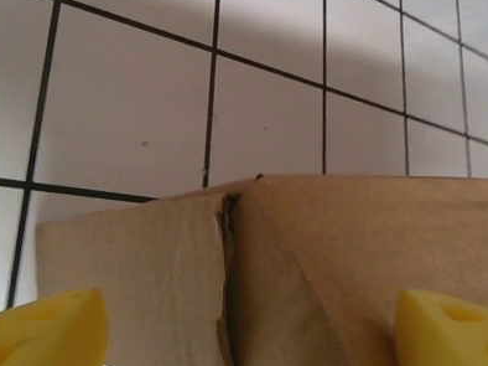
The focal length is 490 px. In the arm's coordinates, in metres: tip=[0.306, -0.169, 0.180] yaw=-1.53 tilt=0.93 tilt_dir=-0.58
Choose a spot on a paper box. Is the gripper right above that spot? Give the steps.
Paper box: at (343, 257)
Going straight down, the gripper lands at: (19, 281)
Error right in the picture ≈ 0.025 m
Error up in the picture ≈ 0.011 m
Picture right, in the arm's axes = (cos(yaw), sin(yaw)) = (cos(-1.53), sin(-1.53)) = (0.041, -0.999)
Picture up, in the arm's axes = (-sin(yaw), cos(yaw)) = (0.999, 0.041)
Move = error right × picture right + error up × picture up = 0.025 × (0.041, -0.999) + 0.011 × (0.999, 0.041) = (0.012, -0.025) m
Goal = tip + move = (0.306, -0.169) + (0.012, -0.025) = (0.318, -0.194) m
Length of the move = √(0.012² + (-0.025)²) = 0.028 m
Lined up (within 0.02 m)? 0.028 ≥ 0.02, so no
